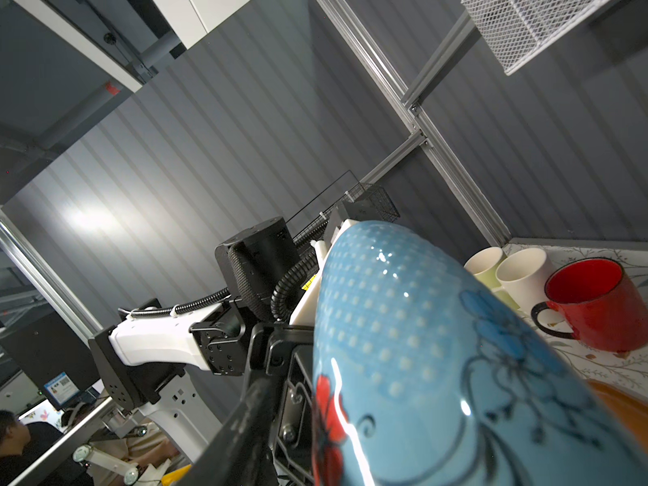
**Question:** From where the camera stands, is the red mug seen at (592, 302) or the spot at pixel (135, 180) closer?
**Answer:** the red mug seen at (592, 302)

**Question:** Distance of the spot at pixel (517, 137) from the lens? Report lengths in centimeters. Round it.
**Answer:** 54cm

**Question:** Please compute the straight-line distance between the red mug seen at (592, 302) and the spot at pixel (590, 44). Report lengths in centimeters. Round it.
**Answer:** 32cm

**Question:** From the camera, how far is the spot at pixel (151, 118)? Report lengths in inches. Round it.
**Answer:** 29in

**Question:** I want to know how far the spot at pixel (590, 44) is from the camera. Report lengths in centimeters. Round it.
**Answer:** 35cm

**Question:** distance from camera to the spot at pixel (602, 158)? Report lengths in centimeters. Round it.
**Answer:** 43cm

